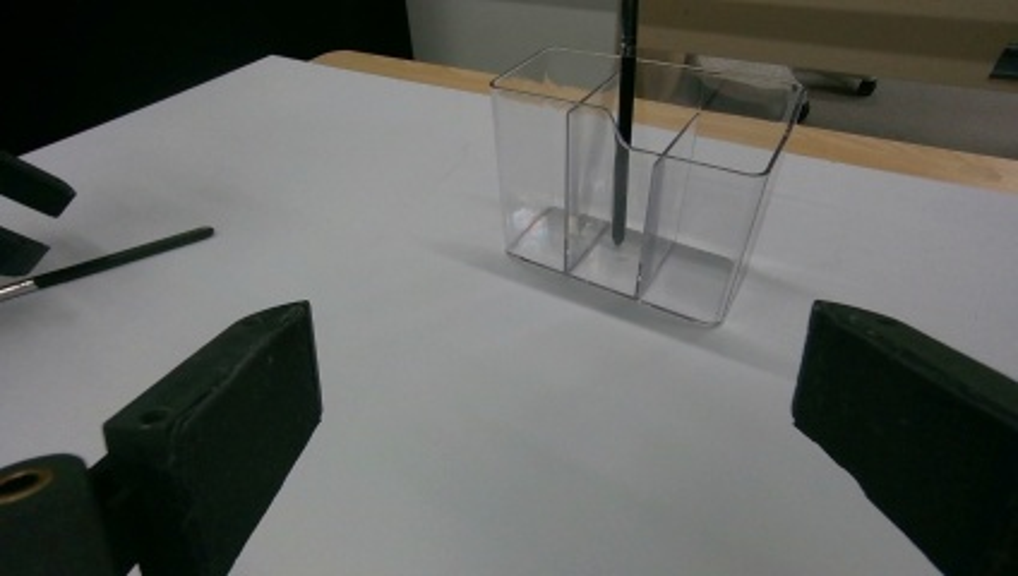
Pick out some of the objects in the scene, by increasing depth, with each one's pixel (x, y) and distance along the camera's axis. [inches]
- clear plastic organizer: [668, 217], 9.0 in
- black pen: [630, 37], 9.6 in

